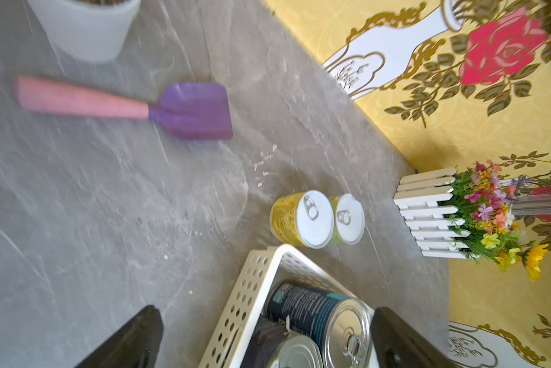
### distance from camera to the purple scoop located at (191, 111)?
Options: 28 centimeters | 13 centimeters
28 centimeters

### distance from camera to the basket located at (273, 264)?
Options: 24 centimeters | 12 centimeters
24 centimeters

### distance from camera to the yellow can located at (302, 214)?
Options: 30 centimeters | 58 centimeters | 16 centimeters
30 centimeters

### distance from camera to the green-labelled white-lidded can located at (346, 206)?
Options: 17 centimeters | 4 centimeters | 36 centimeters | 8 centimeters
36 centimeters

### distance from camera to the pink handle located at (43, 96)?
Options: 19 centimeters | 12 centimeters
19 centimeters

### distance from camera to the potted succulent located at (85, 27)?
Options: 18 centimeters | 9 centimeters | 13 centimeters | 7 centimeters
18 centimeters

